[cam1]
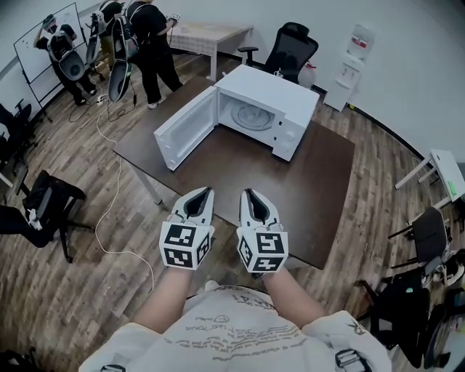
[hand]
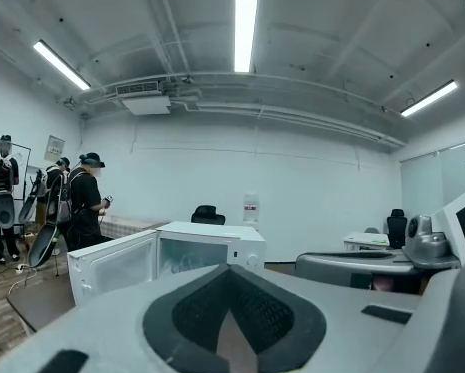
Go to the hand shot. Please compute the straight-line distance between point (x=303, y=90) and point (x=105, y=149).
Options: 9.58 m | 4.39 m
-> 4.39 m
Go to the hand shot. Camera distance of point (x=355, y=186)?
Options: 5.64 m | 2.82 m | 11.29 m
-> 2.82 m
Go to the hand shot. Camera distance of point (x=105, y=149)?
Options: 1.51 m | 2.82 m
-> 2.82 m
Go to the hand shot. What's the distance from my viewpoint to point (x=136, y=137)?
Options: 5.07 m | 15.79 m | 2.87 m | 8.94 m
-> 2.87 m
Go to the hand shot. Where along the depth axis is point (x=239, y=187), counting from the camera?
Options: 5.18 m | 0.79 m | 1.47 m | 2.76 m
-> 2.76 m
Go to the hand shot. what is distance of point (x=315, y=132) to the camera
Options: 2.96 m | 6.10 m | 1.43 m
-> 2.96 m
